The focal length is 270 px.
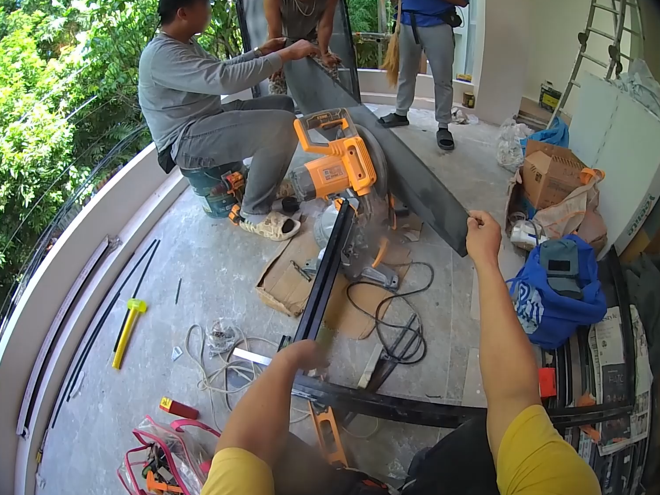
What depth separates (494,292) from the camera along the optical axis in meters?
0.390

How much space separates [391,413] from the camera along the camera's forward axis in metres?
0.568

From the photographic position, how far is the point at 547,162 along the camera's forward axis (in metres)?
0.843

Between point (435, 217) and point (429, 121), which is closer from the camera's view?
point (435, 217)

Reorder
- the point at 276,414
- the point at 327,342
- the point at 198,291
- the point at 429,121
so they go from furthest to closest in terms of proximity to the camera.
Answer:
1. the point at 429,121
2. the point at 198,291
3. the point at 327,342
4. the point at 276,414

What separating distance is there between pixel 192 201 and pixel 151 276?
20.39 inches

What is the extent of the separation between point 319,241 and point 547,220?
93.6 centimetres

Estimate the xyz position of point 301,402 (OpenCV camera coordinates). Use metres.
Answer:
(-0.077, 0.435, 0.664)

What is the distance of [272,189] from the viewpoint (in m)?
0.972

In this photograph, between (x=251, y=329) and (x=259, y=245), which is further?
(x=259, y=245)

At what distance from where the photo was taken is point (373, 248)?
2.900 ft

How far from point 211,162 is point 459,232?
863mm

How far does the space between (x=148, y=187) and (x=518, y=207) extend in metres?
1.999

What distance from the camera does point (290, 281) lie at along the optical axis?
0.941 metres

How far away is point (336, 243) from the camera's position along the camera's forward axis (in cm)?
91.0

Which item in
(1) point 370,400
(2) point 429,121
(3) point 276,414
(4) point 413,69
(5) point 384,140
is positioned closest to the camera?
(3) point 276,414

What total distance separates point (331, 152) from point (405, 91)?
4.074 ft

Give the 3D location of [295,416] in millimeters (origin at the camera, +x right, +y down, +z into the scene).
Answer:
(-93, 466, 636)

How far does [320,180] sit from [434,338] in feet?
1.901

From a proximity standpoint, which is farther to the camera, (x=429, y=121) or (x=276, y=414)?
(x=429, y=121)

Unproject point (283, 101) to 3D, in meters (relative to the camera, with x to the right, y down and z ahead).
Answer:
(-0.212, -0.687, 1.122)

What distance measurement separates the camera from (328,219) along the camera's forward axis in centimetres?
102.5

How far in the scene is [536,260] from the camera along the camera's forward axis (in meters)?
0.718
